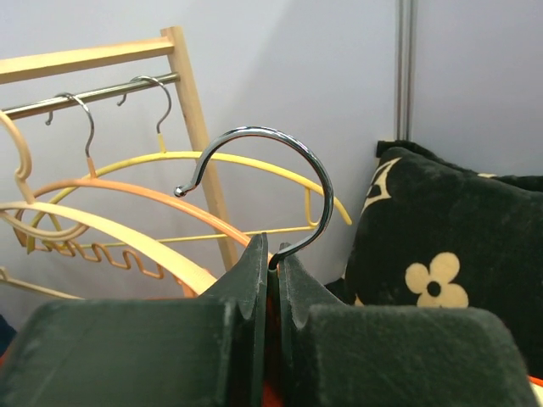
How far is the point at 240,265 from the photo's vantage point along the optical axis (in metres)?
0.107

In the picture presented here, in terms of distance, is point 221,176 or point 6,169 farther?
point 221,176

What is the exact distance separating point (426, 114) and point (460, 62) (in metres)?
0.127

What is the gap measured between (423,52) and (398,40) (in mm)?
61

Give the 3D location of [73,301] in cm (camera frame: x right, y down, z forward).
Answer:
(-2.1, 1.0, 3.4)

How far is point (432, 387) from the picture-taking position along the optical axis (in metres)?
0.029

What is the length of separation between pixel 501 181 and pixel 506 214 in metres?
0.131

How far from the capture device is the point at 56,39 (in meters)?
0.430

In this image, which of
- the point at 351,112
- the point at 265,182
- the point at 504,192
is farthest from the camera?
the point at 351,112

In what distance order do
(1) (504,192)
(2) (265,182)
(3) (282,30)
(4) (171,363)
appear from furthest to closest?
(2) (265,182), (3) (282,30), (1) (504,192), (4) (171,363)

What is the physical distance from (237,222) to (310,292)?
58.3 cm

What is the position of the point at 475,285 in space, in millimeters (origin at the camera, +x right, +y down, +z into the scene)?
(288, 114, 475)

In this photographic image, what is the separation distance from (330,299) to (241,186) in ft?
1.861

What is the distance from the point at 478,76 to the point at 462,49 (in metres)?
0.061

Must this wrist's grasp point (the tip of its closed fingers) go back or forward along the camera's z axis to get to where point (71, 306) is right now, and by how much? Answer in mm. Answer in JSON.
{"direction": "back", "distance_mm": 116}

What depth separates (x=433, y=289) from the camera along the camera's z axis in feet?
1.712

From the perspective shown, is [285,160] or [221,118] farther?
[285,160]

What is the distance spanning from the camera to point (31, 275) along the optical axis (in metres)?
0.503

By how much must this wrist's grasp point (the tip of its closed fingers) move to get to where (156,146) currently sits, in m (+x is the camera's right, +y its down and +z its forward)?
(-0.195, -0.117, 0.388)

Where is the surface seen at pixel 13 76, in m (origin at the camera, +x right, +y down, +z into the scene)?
(-0.206, -0.102, 0.257)

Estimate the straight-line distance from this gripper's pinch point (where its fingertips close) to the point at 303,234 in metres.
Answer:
0.619

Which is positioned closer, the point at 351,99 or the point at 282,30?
the point at 282,30

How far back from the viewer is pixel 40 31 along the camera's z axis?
1.376 feet

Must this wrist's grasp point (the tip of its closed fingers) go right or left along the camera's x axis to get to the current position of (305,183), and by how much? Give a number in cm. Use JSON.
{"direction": "right", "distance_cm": 3.4}

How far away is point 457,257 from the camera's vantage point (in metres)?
0.503

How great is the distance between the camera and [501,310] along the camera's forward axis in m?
0.446

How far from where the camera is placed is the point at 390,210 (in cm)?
62.5
